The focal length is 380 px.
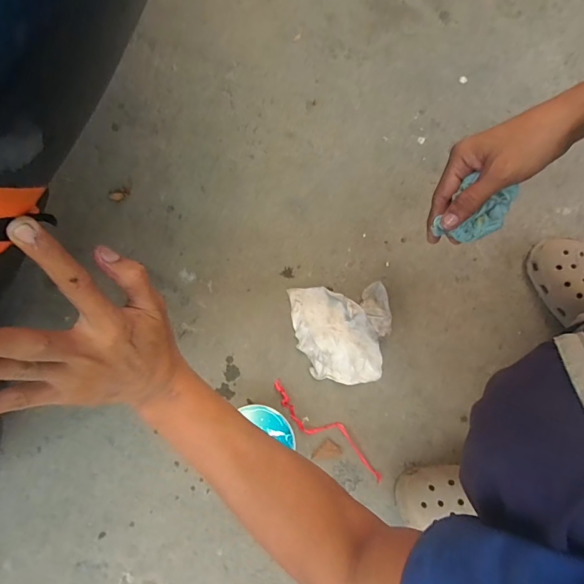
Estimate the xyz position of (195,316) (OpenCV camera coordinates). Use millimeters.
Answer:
(-165, 41, 643)

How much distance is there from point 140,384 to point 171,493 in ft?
1.184

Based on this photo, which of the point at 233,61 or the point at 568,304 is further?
the point at 233,61

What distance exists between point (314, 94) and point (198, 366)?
1.800 ft

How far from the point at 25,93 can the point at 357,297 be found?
49.2 centimetres

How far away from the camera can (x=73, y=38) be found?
0.341 metres

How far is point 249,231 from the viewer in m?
0.668

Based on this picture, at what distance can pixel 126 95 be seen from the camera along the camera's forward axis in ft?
2.426

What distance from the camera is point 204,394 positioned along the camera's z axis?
341mm

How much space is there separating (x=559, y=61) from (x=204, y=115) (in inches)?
27.10

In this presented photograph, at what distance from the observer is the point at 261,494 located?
1.036 ft

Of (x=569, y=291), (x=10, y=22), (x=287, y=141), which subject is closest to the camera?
(x=10, y=22)

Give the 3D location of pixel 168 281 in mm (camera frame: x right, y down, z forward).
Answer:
(-220, -19, 665)

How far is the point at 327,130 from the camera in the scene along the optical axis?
69.6cm

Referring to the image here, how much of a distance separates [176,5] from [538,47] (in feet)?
2.358

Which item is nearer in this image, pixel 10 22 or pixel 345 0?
pixel 10 22

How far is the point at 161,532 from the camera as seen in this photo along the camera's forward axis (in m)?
0.572

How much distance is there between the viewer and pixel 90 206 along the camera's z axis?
70.4cm

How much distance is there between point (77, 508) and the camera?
57.9 cm

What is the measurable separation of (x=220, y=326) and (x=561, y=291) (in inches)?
21.13

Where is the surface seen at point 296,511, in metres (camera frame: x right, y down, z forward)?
(0.004, 0.183, 0.313)

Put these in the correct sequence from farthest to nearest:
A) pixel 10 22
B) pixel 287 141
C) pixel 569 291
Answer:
pixel 287 141
pixel 569 291
pixel 10 22

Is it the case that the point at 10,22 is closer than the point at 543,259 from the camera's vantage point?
Yes
